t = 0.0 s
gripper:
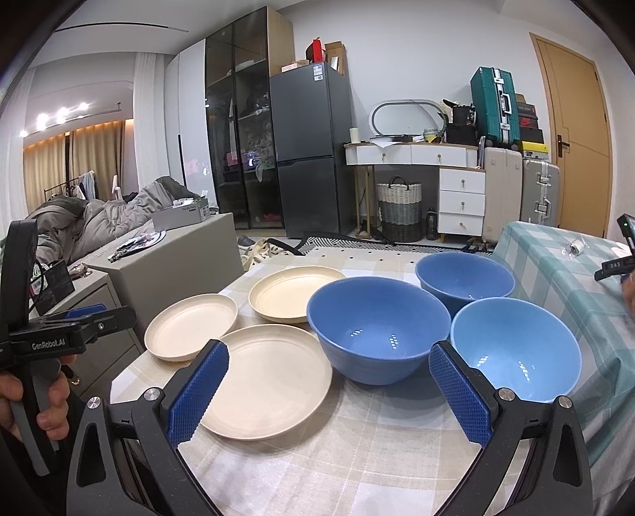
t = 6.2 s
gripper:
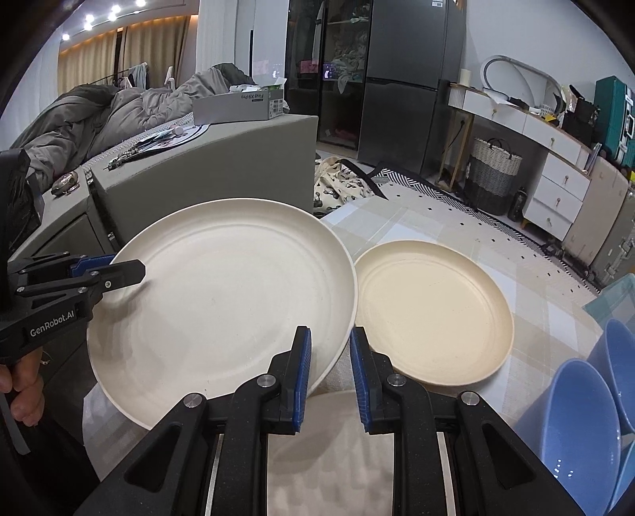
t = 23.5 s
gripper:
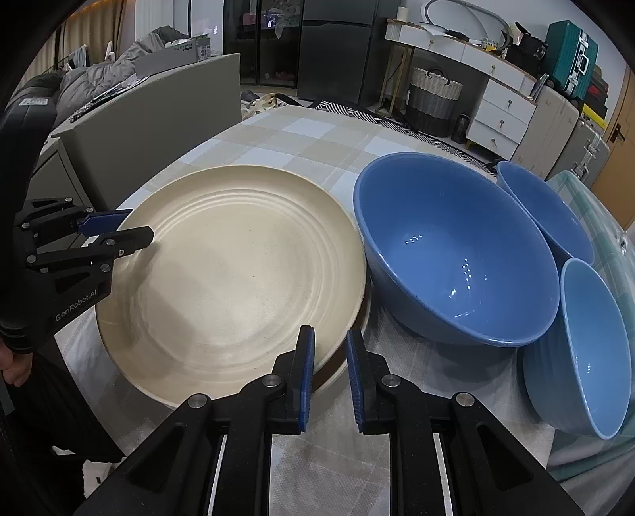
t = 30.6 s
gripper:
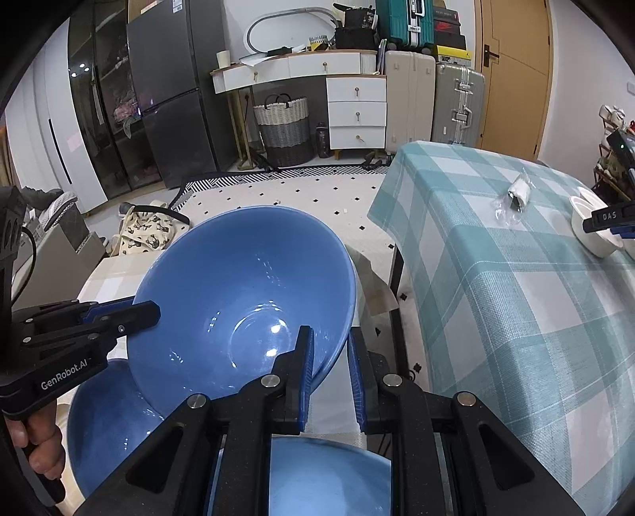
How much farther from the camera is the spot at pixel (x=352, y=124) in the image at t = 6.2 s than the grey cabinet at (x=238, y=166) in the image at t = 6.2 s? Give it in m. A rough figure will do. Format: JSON {"estimate_m": 1.2}
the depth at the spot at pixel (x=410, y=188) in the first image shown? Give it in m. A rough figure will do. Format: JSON {"estimate_m": 1.6}
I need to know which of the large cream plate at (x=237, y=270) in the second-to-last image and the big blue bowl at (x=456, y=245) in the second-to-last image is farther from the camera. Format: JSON {"estimate": "big blue bowl"}
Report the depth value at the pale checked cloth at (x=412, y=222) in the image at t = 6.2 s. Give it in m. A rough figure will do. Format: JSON {"estimate_m": 0.4}
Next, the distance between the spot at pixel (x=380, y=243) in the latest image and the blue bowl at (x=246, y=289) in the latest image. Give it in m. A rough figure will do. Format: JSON {"estimate_m": 0.7}
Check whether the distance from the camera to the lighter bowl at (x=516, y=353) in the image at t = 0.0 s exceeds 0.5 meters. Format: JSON {"estimate": false}
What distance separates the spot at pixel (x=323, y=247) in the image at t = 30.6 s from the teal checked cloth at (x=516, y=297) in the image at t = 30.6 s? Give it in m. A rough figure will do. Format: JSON {"estimate_m": 0.2}
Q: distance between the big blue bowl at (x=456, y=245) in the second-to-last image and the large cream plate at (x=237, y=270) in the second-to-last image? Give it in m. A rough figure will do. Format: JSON {"estimate_m": 0.2}
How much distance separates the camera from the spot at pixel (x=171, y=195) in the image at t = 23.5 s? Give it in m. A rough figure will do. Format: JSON {"estimate_m": 0.2}
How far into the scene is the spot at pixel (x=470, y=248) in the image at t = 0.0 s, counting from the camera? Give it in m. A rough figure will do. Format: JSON {"estimate_m": 1.5}
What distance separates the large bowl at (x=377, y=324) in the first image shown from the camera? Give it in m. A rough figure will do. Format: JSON {"estimate_m": 0.3}
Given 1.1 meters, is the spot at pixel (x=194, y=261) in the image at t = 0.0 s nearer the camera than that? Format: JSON {"estimate": true}
